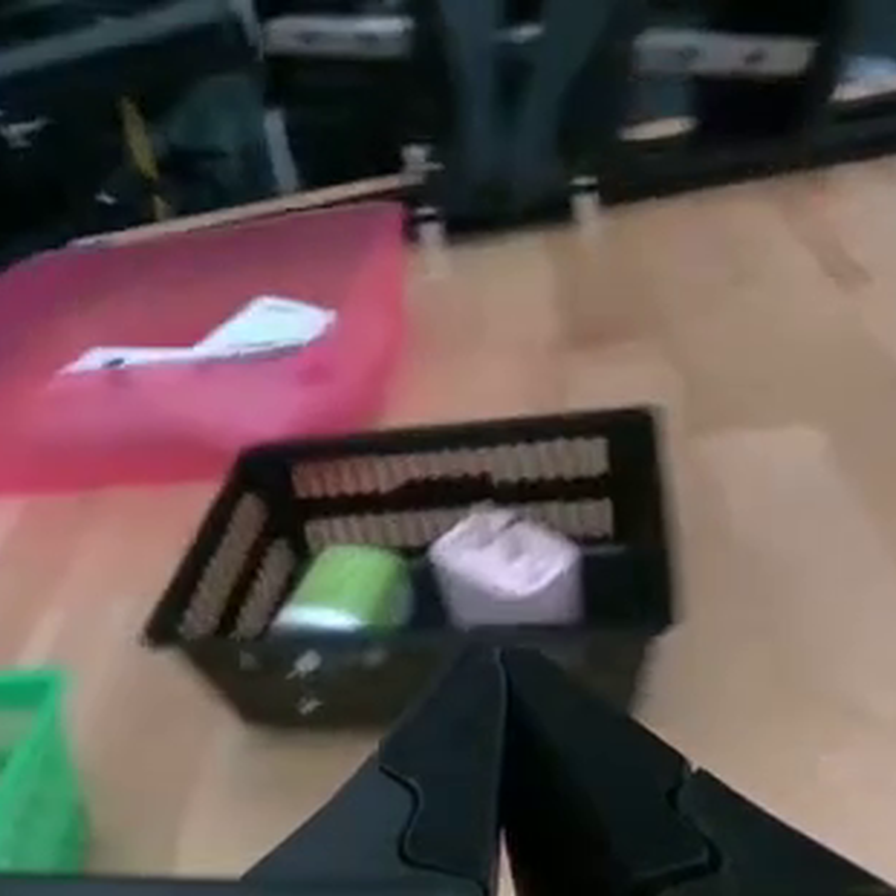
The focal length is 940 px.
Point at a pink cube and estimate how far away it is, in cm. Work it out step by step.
Position in the image: (501, 565)
Edge pixels: (432, 567), (582, 567)
Span in the image = 582 - 432 = 150 px
Physical span ≈ 4.7 cm
Distance = focal length * physical span / span in the image = 940 * 4.7 / 150 = 29.5 cm
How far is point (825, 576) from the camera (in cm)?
31.5
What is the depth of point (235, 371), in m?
0.408
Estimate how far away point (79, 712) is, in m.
0.339
